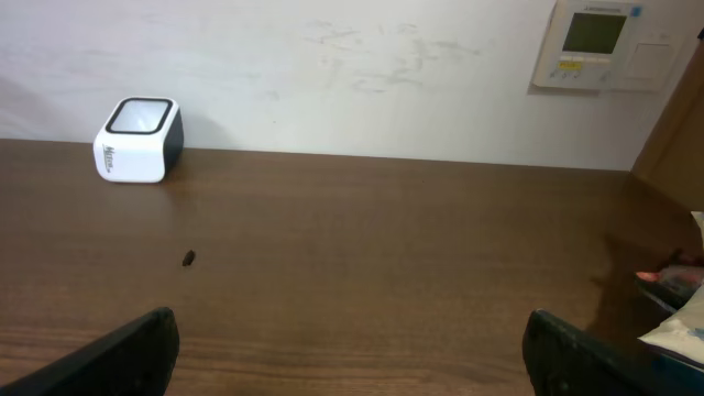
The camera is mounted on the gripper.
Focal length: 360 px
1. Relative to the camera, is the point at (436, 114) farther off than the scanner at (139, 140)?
Yes
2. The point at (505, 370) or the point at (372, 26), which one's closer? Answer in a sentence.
The nearer to the camera, of the point at (372, 26) and the point at (505, 370), is the point at (505, 370).
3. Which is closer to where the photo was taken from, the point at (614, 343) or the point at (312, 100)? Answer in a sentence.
Between the point at (614, 343) and the point at (312, 100), the one closer to the camera is the point at (614, 343).
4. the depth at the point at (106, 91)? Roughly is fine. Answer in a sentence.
In this image, the depth of the point at (106, 91) is roughly 57 centimetres.
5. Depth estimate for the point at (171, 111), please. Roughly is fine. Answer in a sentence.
The camera is separated from the point at (171, 111) by 53 centimetres.
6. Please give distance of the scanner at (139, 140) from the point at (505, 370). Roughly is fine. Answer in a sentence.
The distance of the scanner at (139, 140) from the point at (505, 370) is about 50 centimetres.
